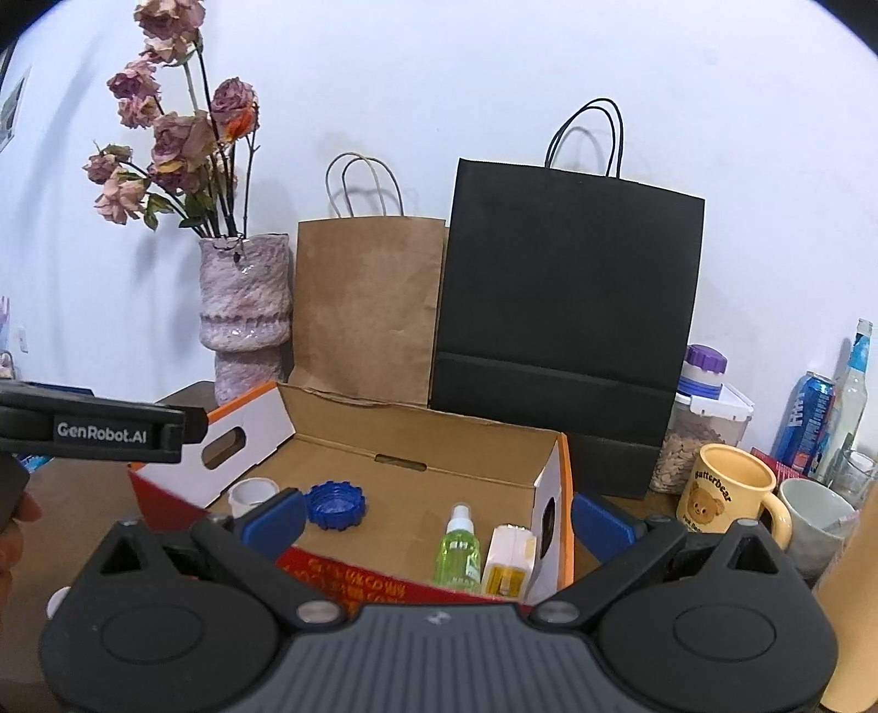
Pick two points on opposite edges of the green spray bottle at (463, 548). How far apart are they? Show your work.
Real size ≈ 3.1 cm
Edges: (439, 545), (480, 550)
Size in the image = sqrt((480 - 439)^2 + (550 - 545)^2) = 41 px
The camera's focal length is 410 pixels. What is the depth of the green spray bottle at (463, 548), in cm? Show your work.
Depth = focal length * real size / size in the image = 410 * 3.1 / 41 = 31.0 cm
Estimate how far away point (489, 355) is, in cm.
41.1
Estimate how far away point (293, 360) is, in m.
0.582
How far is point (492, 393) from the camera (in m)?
0.421
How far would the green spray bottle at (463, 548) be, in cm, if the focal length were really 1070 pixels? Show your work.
Depth = focal length * real size / size in the image = 1070 * 3.1 / 41 = 80.9 cm
